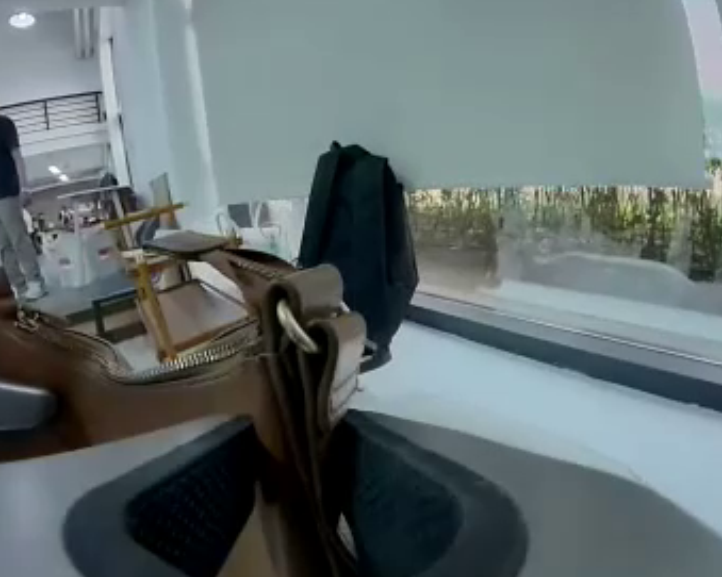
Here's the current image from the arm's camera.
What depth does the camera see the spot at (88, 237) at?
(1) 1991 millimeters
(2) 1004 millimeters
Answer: 1
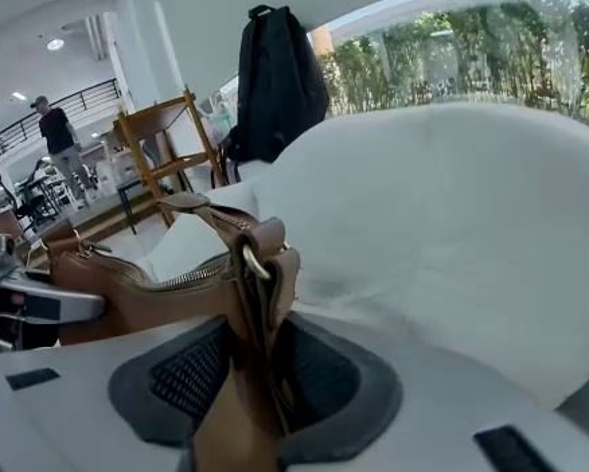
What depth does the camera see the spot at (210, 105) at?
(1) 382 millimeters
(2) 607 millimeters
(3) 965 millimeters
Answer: 3
